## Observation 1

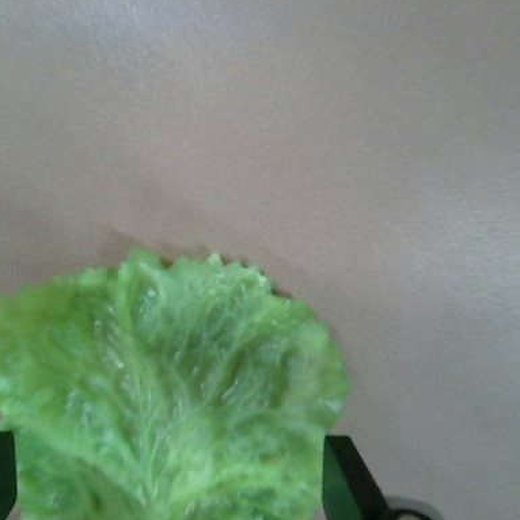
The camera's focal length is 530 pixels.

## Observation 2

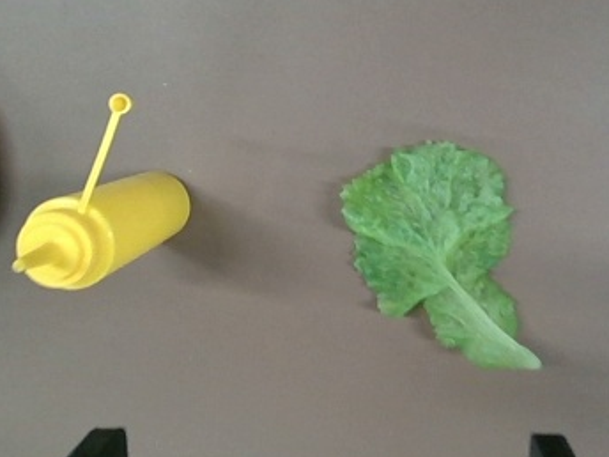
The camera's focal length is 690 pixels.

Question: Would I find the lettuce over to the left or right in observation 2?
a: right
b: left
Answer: a

